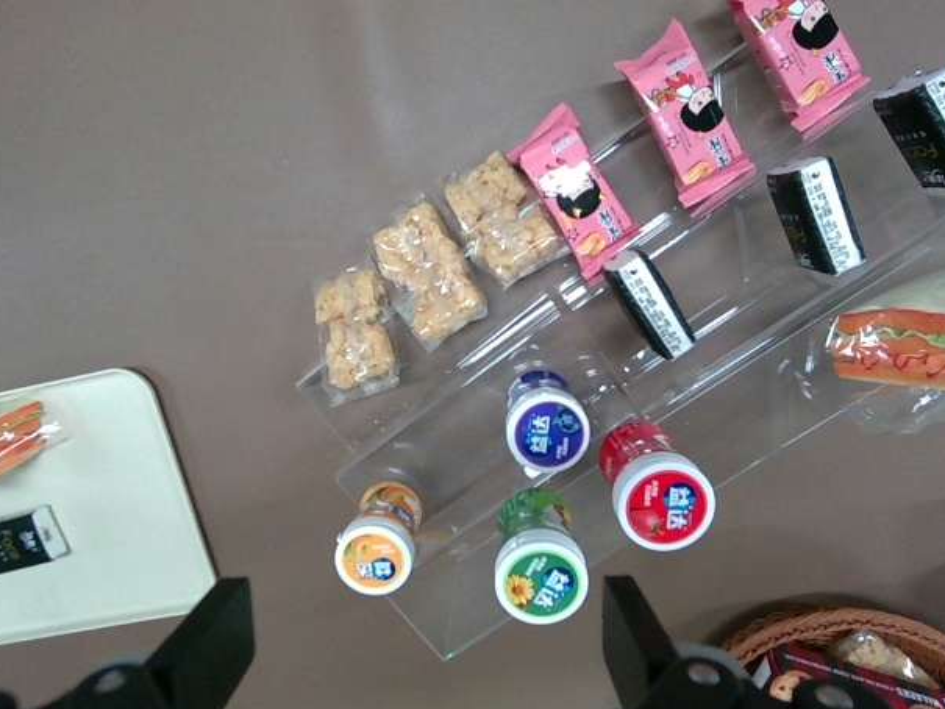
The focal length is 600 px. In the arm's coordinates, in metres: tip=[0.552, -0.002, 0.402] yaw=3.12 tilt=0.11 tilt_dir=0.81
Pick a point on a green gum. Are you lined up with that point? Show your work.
Green gum: at (539, 570)
Where the gripper would land: (495, 340)
Gap right in the picture ≈ 0.033 m
Gap up in the picture ≈ -0.099 m
Picture right, in the arm's axes = (cos(yaw), sin(yaw)) = (cos(3.12), sin(3.12)) = (-1.000, 0.022)
Picture up, in the arm's axes = (-sin(yaw), cos(yaw)) = (-0.022, -1.000)
Move = gap right * picture right + gap up * picture up = 0.033 * (-1.000, 0.022) + (-0.099) * (-0.022, -1.000) = (-0.031, 0.100) m
Target = tip + move = (0.552, -0.002) + (-0.031, 0.100) = (0.521, 0.098) m
Distance to move = sqrt((-0.031)^2 + 0.100^2) = 0.105 m
Lined up (within 0.02 m)? 0.105 >= 0.02, so no
